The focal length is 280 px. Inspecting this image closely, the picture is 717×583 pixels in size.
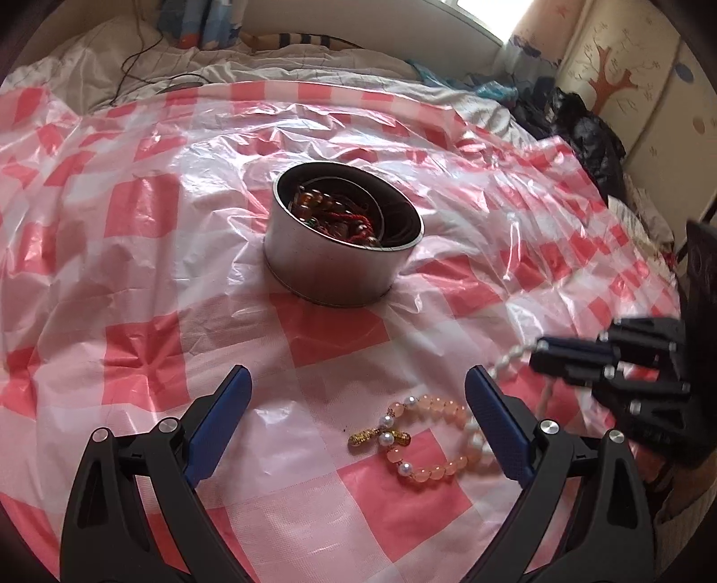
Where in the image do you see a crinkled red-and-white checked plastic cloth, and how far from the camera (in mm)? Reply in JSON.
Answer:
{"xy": [134, 210], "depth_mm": 135}

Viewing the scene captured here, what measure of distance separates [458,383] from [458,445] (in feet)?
0.125

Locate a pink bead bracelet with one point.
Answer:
(429, 430)

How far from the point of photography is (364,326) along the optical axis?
0.154m

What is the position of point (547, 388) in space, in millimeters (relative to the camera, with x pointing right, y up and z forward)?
(129, -64, 145)

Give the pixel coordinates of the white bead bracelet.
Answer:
(508, 361)

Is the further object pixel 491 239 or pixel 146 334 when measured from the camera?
pixel 491 239

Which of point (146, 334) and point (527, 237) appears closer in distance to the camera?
point (146, 334)

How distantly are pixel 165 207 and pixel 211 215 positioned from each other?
35mm

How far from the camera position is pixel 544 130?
745 millimetres

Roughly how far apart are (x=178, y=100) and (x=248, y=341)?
1.403 ft

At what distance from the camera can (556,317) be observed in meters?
0.200

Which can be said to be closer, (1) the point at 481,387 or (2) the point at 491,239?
(1) the point at 481,387

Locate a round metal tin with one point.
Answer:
(342, 233)

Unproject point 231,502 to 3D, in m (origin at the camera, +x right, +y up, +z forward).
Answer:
(-0.052, -0.087, 0.081)

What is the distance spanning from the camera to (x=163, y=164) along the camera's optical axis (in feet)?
0.537

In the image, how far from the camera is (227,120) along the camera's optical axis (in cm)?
25.9

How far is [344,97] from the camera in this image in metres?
0.387

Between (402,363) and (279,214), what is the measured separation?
0.344 ft

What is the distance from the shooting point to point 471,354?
16.2 cm

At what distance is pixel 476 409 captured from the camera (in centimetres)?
9.6
